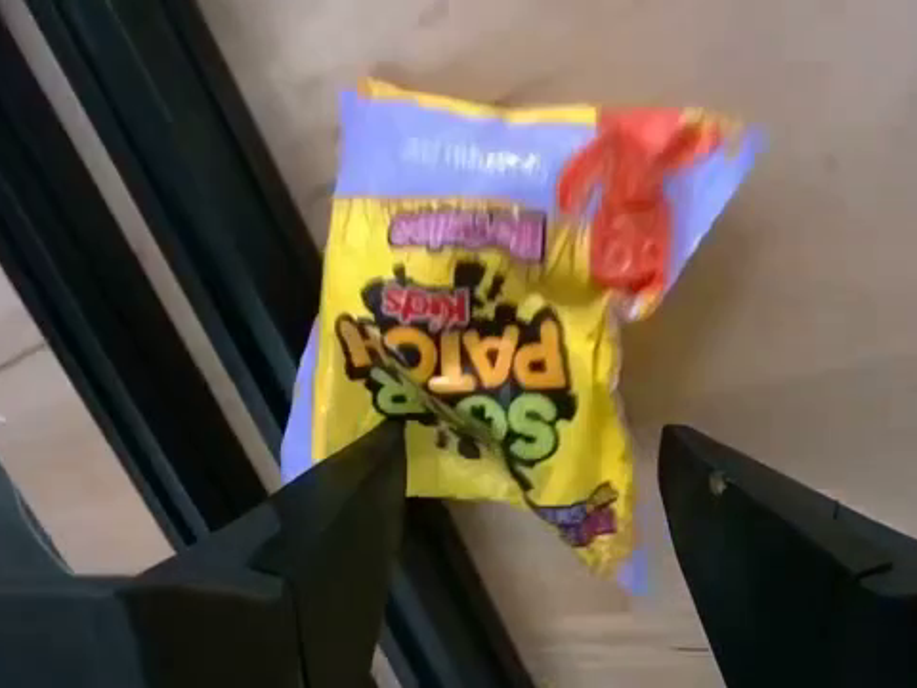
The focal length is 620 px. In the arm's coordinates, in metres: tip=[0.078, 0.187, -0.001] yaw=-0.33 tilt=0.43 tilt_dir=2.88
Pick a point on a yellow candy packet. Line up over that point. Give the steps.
Yellow candy packet: at (499, 344)
Going straight down, the gripper lands at: (540, 457)
Offset right in the picture ~ -0.001 m
Offset up in the picture ~ 0.026 m
Picture right, in the arm's axes = (cos(yaw), sin(yaw)) = (cos(-0.33), sin(-0.33)) = (0.946, -0.324)
Picture up, in the arm's axes = (-sin(yaw), cos(yaw)) = (0.324, 0.946)
Move = offset right * picture right + offset up * picture up = -0.001 * (0.946, -0.324) + 0.026 * (0.324, 0.946) = (0.007, 0.025) m
Goal = tip + move = (0.078, 0.187) + (0.007, 0.025) = (0.085, 0.212) m
Length of the move = sqrt(0.007**2 + 0.025**2) = 0.026 m
Lined up before the move (within 0.02 m)? 0.026 >= 0.02, so no
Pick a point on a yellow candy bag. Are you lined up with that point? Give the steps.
Yellow candy bag: at (644, 172)
Going straight down, the gripper lands at: (540, 457)
Offset right in the picture ~ 0.015 m
Offset up in the picture ~ 0.049 m
Picture right, in the arm's axes = (cos(yaw), sin(yaw)) = (cos(-0.33), sin(-0.33)) = (0.946, -0.324)
Picture up, in the arm's axes = (-sin(yaw), cos(yaw)) = (0.324, 0.946)
Move = offset right * picture right + offset up * picture up = 0.015 * (0.946, -0.324) + 0.049 * (0.324, 0.946) = (0.030, 0.041) m
Goal = tip + move = (0.078, 0.187) + (0.030, 0.041) = (0.108, 0.228) m
Length of the move = sqrt(0.030**2 + 0.041**2) = 0.051 m
Lined up (within 0.02 m)? 0.051 >= 0.02, so no
